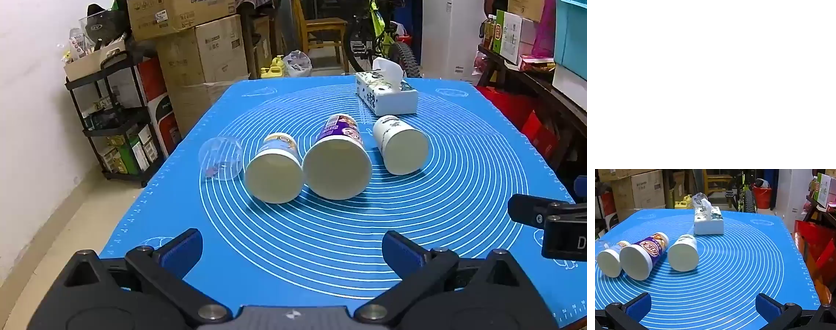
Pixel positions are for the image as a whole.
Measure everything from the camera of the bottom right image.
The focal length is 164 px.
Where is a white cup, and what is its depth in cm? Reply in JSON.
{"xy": [683, 253], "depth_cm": 34.1}
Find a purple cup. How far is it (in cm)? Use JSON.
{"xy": [643, 256], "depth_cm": 30.3}
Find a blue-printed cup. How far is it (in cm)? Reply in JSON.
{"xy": [610, 259], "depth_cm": 32.3}
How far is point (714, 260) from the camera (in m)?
0.40
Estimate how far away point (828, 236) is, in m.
0.86
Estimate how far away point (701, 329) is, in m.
0.24
